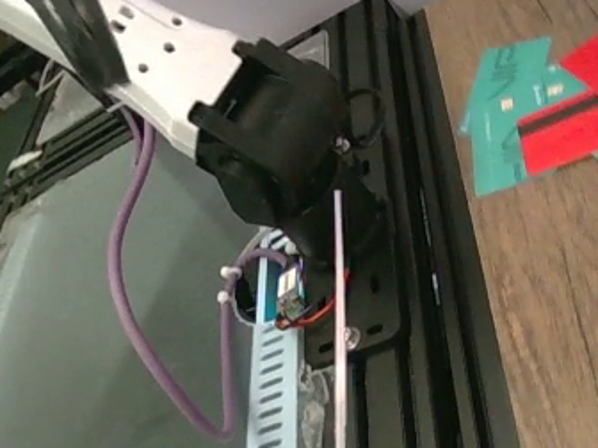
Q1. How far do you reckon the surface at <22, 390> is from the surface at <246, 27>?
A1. 41.6 cm

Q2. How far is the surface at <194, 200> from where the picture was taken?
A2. 65.3 cm

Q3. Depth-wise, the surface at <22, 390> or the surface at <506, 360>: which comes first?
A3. the surface at <506, 360>

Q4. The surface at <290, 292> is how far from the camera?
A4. 47.0 cm

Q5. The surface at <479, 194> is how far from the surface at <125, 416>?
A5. 30.7 cm

